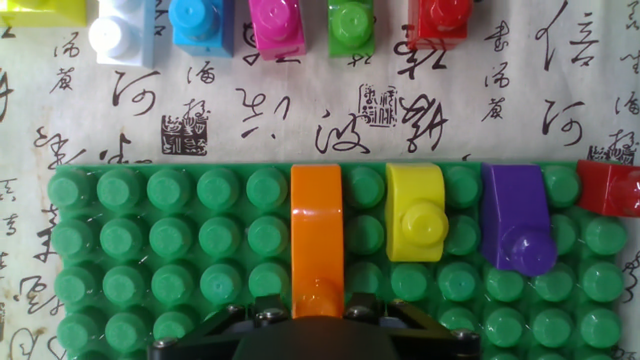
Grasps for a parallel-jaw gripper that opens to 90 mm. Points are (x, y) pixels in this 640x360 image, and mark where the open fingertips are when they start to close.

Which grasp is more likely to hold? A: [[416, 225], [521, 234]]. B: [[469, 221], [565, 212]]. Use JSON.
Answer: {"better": "B", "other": "finger_hits_object"}

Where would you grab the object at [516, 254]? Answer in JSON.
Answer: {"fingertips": [[474, 214], [561, 214]]}

